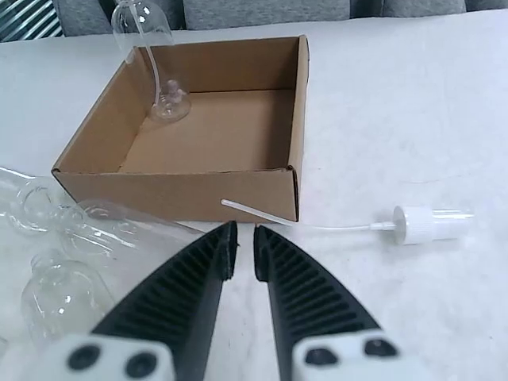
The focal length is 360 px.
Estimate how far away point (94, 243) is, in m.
0.243
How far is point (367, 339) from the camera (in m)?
0.078
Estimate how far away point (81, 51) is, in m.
0.441
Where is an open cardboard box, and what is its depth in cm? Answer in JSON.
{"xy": [182, 194], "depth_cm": 21.8}
